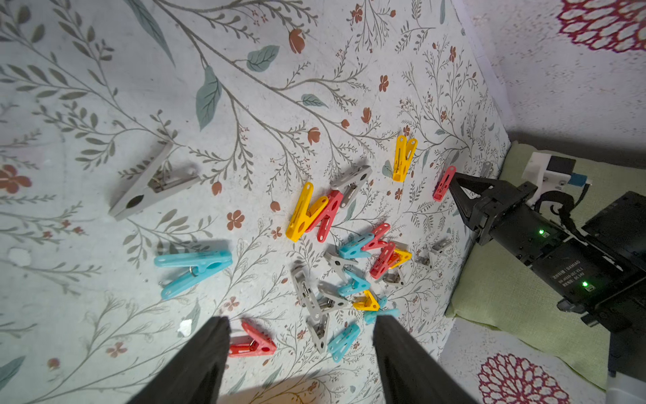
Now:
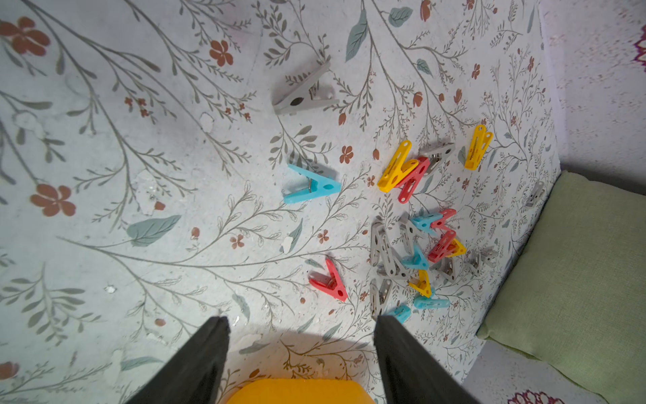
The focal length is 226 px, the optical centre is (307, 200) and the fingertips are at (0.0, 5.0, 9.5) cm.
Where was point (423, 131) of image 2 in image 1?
[331, 163]
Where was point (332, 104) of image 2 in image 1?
[198, 178]
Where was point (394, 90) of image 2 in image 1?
[279, 137]
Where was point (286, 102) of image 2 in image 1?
[121, 205]
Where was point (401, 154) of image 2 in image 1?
[304, 198]
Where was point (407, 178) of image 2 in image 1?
[320, 218]
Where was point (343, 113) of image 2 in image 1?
[216, 182]
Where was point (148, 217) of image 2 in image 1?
out of view
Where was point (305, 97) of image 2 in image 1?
[145, 194]
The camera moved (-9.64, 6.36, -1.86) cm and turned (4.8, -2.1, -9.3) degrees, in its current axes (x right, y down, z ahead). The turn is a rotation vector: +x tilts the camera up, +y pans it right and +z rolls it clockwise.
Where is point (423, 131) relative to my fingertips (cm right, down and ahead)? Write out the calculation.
Same point in image 1: (331, 163)
Lens distortion: small
With the camera's turn undone = (331, 163) rotated by (-4.8, 2.1, 9.3) degrees = (343, 187)
Shift in x = 343 - 423 = -80 px
Pixels from centre = 343 - 307 = 36 px
Depth = (focal length × move right - pixels from centre × move ahead) / shift = (226 × (-9.64) - 36 × (-1.86)) / (-80) = (-2178.64 - (-66.96)) / (-80) = -2111.68 / (-80) = 26.4 cm
Right of the camera ≈ 13.7 cm
Down from the camera ≈ -7.6 cm
Offset = (right, down, depth) - fingertips = (13.7, -7.6, 26.4) - (0.0, 5.0, 9.5) = (13.7, -12.6, 16.9) cm
Would the fingertips close on that exact spot? no
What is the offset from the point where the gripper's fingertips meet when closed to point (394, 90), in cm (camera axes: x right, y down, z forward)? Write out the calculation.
Same point in image 1: (279, 137)
Lens distortion: small
With the camera's turn undone = (279, 137) rotated by (-4.8, 2.1, 9.3) degrees = (297, 154)
Shift in x = 297 - 394 = -97 px
Pixels from centre = 297 - 307 = -10 px
Depth = (focal length × move right - pixels from centre × move ahead) / shift = (226 × (-9.64) - (-10) × (-1.86)) / (-97) = (-2178.64 - 18.6) / (-97) = -2197.24 / (-97) = 22.7 cm
Right of the camera ≈ 8.8 cm
Down from the camera ≈ -10.4 cm
Offset = (right, down, depth) - fingertips = (8.8, -10.4, 22.7) - (0.0, 5.0, 9.5) = (8.8, -15.4, 13.2) cm
Would the fingertips close on that exact spot? no
